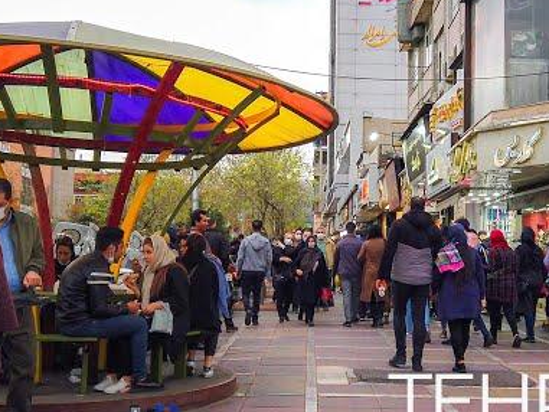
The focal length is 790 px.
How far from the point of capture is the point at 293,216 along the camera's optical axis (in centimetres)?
5141

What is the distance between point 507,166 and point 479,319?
6.44 meters

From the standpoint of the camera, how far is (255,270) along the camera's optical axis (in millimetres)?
14539

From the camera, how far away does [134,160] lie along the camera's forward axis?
306 inches

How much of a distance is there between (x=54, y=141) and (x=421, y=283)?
4.35 meters

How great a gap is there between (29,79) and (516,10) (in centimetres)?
1235

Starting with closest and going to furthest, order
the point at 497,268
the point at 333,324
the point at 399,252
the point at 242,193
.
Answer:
the point at 399,252, the point at 497,268, the point at 333,324, the point at 242,193

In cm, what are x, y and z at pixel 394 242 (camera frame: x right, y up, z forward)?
(134, -41, 880)

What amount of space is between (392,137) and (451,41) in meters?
16.4

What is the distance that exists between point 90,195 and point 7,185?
217 feet

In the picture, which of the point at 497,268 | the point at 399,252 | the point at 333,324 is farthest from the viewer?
the point at 333,324

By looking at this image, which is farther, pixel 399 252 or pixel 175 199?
pixel 175 199

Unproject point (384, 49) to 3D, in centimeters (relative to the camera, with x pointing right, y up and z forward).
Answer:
(1028, 1463, 7436)

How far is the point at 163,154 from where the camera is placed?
8.85 meters

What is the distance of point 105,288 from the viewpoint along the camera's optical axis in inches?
256

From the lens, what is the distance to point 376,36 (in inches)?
2911

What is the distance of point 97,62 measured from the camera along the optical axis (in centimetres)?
900

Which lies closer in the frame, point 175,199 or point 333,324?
point 333,324

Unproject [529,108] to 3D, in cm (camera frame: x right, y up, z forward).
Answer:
(519, 198, 1600)

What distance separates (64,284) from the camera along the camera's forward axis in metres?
6.47

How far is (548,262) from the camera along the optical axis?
444 inches

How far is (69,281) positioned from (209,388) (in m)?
1.65

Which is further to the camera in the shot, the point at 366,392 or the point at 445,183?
the point at 445,183
